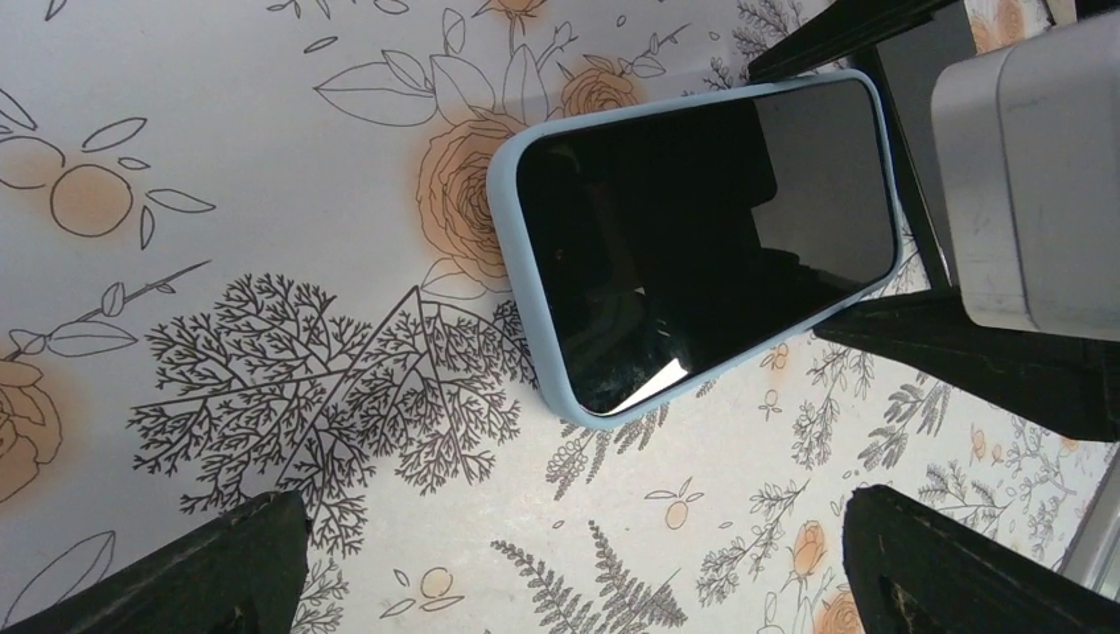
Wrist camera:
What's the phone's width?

About 7.5 centimetres across.

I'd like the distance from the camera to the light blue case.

Roughly 13.7 centimetres.

